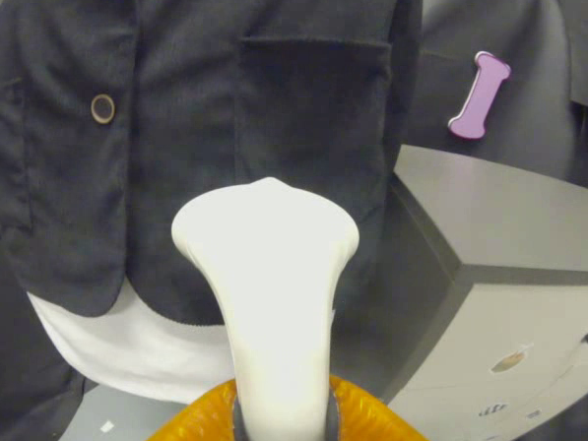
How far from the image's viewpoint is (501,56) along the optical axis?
63.4cm

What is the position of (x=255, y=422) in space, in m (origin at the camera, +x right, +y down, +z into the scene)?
(-0.013, 0.079, 0.087)

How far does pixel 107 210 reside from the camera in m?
0.183

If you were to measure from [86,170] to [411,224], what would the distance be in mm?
231

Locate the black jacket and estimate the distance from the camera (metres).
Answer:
(203, 90), 0.160 metres

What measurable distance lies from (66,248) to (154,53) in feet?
0.544

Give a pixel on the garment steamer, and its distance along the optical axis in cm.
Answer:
[269, 307], 10.7 cm

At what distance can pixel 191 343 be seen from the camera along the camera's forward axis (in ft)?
0.776

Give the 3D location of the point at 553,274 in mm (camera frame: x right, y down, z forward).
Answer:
(158, 32, 142)

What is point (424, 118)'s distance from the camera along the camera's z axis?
0.755 m

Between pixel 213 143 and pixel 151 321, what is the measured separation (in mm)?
168

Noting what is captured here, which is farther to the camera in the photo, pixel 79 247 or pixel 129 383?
pixel 129 383

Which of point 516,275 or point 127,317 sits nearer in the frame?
point 516,275

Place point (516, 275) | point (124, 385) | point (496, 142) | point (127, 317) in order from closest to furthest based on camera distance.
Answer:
point (516, 275) < point (127, 317) < point (124, 385) < point (496, 142)

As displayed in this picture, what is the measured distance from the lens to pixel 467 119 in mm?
765

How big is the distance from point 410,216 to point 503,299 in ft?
0.328

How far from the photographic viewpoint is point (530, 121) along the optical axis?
718 mm

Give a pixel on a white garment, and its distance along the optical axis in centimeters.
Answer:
(125, 345), 23.5 centimeters

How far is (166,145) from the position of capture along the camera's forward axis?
0.171m

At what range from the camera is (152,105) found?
16.0cm

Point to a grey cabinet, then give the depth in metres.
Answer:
[518,307], 0.155 metres
